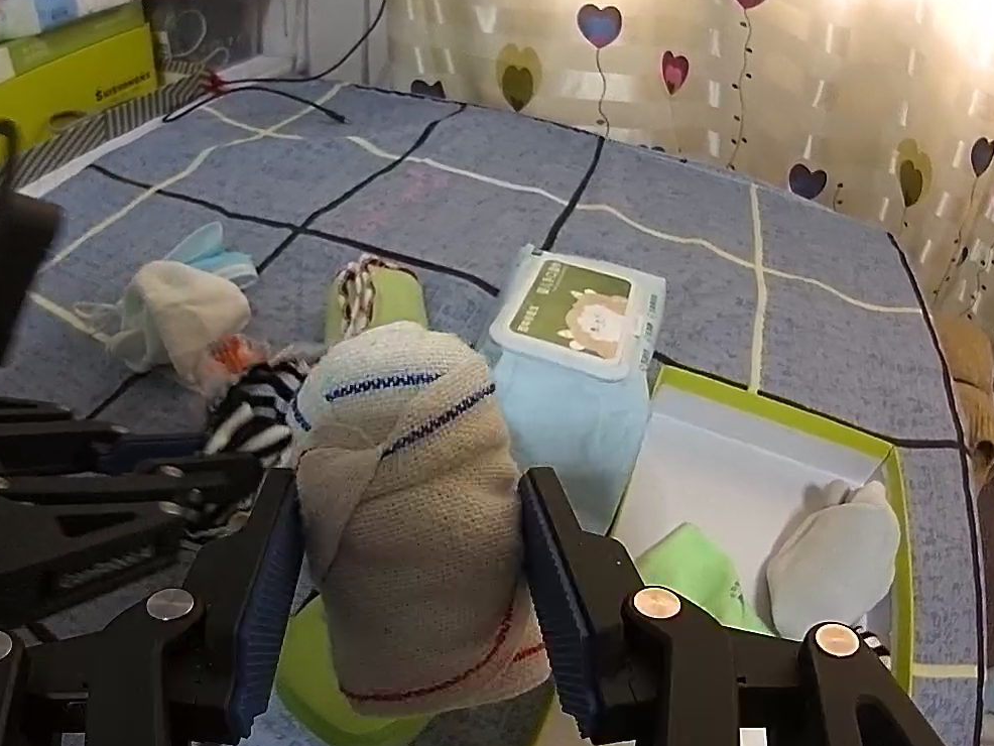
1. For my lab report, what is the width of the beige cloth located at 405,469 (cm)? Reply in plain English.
To fit around the beige cloth located at 405,469, the fingers should spread 4.0 centimeters.
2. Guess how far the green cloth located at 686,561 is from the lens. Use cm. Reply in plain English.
The camera is separated from the green cloth located at 686,561 by 24.0 centimeters.
